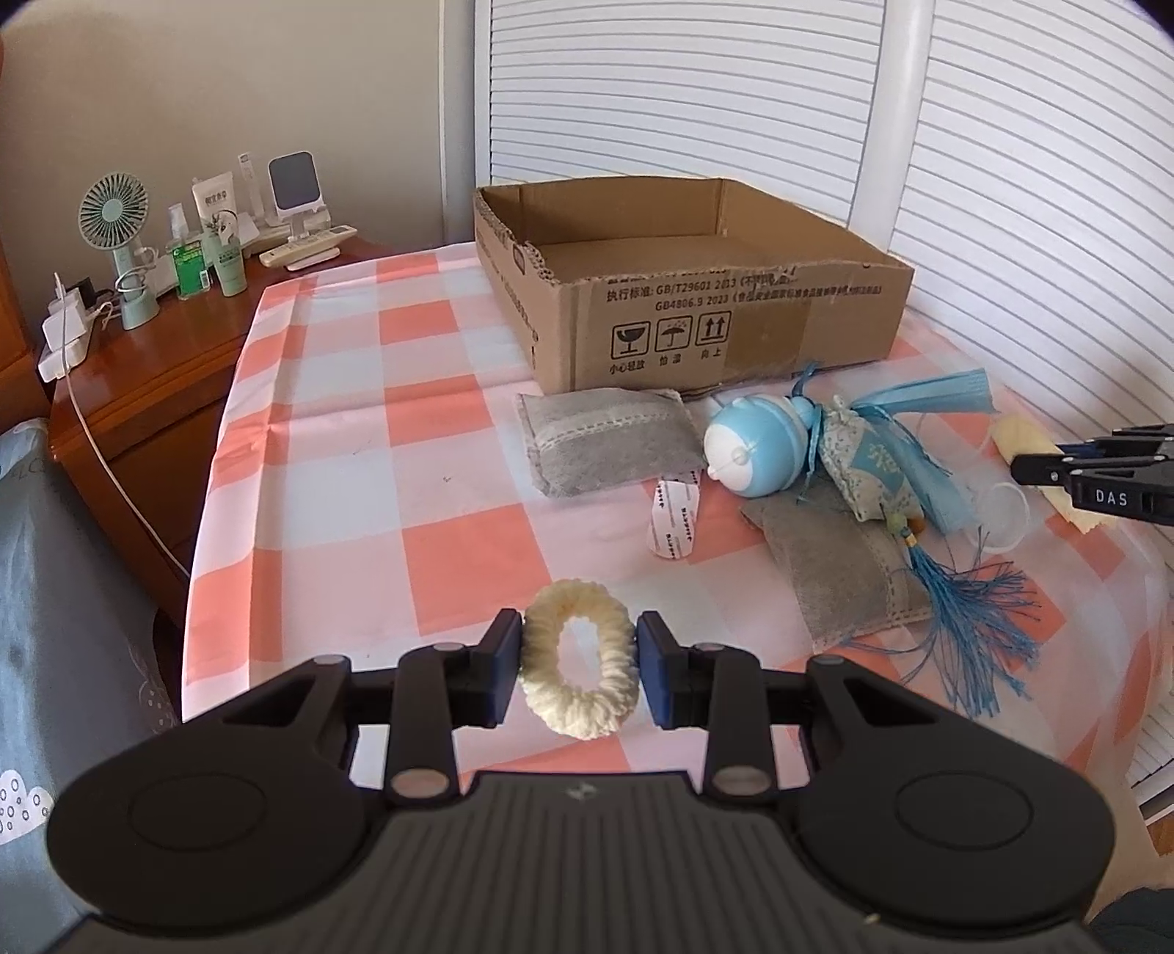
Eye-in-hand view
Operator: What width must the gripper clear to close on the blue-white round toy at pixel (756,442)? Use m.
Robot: About 0.047 m, judging by the image.
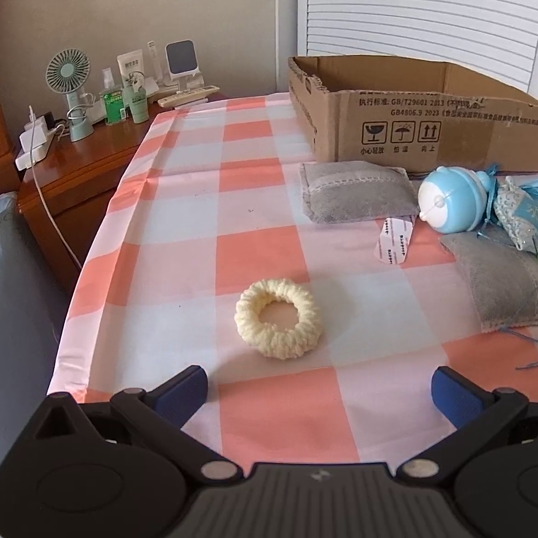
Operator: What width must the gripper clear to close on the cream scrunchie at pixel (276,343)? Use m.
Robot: About 0.040 m, judging by the image.
